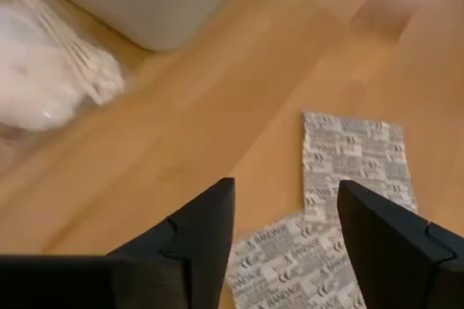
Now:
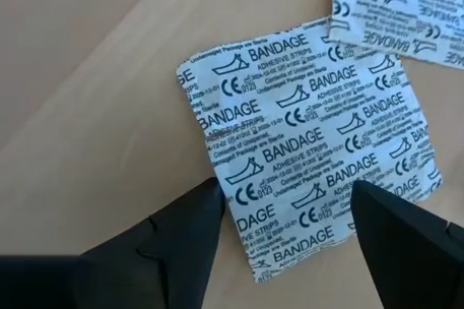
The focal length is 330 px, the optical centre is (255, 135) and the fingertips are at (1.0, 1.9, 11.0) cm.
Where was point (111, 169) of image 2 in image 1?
out of view
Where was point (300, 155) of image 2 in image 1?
[289, 301]
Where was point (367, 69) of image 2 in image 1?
[327, 239]
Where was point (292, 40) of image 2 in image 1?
[279, 228]
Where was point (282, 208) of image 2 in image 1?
out of view
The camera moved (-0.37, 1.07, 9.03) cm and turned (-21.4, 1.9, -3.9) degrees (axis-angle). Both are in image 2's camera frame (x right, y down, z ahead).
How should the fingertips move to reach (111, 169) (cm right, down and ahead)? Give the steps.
Match in image 1: out of view, so can't triangulate
Depth ≈ 9.2 cm
Right of the camera = (x - centre x) · depth / focal length = (111 - 255) · 9.2 / 330 = -4.0 cm
Down from the camera = (y - centre y) · depth / focal length = (169 - 135) · 9.2 / 330 = 0.9 cm
From the fingertips = (right, down, depth) - fingertips = (-4.0, 0.9, 9.2) - (1.0, 1.9, 11.0) = (-5.0, -1.0, -1.8) cm
If I closed now, would that point be between the fingertips? no
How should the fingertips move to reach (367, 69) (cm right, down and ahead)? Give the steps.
Match in image 1: (327, 239)
Lens distortion: small
Without the rotation = (327, 239) rotated by (21.4, -1.9, 3.9) degrees = (310, 116)
Shift in x = 310 - 367 = -57 px
Pixels from centre = 310 - 255 = 55 px
Depth = (focal length · move right - pixels from centre · move ahead) / shift = (330 · (-0.37) - 55 · 9.03) / (-57) = (-122.1 - 496.65) / (-57) = -618.75 / (-57) = 10.9 cm
Right of the camera = (x - centre x) · depth / focal length = (367 - 255) · 10.9 / 330 = 3.7 cm
Down from the camera = (y - centre y) · depth / focal length = (69 - 135) · 10.9 / 330 = -2.2 cm
From the fingertips = (right, down, depth) - fingertips = (3.7, -2.2, 10.9) - (1.0, 1.9, 11.0) = (2.7, -4.1, -0.1) cm
If I closed now, would that point be between the fingertips? no
